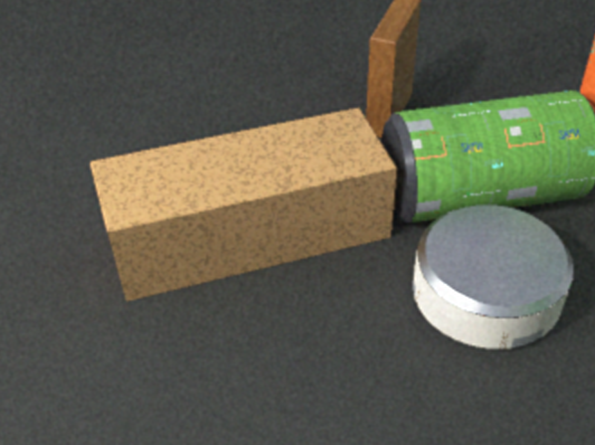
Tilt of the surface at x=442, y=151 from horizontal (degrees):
37
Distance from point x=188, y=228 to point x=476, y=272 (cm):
15.6
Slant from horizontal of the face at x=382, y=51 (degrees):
89
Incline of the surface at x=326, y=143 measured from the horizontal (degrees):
0
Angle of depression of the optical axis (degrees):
43
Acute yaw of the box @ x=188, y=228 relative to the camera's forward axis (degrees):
73
